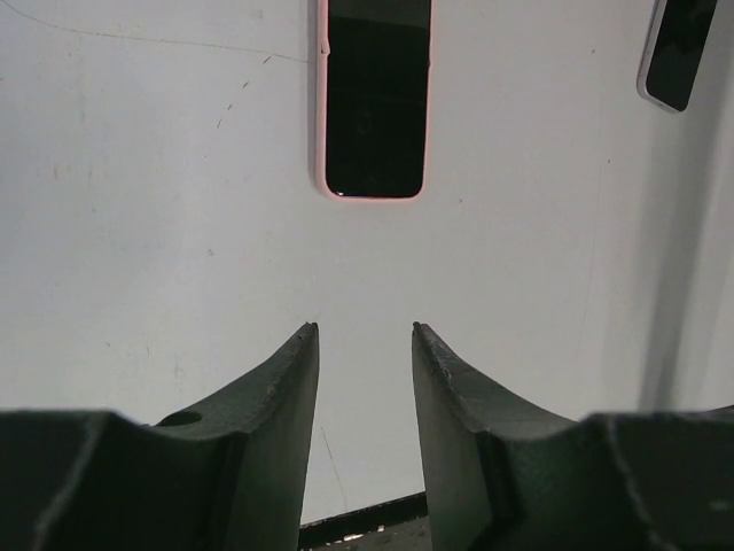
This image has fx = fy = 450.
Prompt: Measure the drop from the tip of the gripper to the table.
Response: Around 14 cm.

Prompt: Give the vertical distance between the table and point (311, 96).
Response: Around 0 cm.

